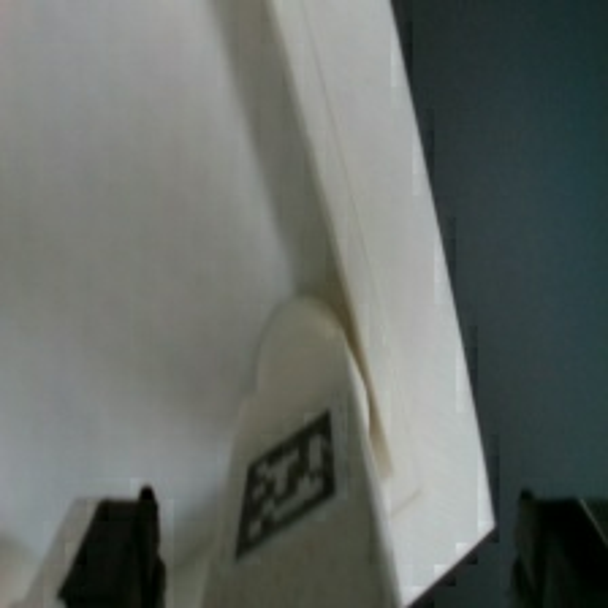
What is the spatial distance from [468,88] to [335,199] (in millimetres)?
60

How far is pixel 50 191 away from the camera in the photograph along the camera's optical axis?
0.132m

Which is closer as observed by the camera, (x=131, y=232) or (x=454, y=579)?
(x=131, y=232)

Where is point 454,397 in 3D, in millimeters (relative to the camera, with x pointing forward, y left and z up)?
(130, -44, -17)

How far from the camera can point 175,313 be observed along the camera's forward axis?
14.3 centimetres

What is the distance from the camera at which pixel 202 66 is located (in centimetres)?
13.2

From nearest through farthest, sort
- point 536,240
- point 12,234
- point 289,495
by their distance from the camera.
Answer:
point 289,495 < point 12,234 < point 536,240

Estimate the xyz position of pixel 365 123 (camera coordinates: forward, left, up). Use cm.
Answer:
(11.5, -1.5, 2.6)

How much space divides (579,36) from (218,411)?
0.144 metres

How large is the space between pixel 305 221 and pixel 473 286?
0.208 feet

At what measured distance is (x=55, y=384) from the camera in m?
0.141

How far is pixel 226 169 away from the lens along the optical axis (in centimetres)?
13.7

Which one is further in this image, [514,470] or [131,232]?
[514,470]

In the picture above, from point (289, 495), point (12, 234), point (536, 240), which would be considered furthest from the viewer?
point (536, 240)

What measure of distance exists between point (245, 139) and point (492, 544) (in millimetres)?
132

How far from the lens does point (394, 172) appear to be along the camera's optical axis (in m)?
0.118

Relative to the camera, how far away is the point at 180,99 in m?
0.132

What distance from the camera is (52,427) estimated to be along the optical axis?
0.470 ft

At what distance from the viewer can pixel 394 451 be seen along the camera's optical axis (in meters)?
0.130

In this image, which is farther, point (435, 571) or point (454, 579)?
point (454, 579)

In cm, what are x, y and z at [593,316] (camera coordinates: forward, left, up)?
(16.4, -10.9, -0.4)

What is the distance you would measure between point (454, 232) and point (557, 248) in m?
0.040
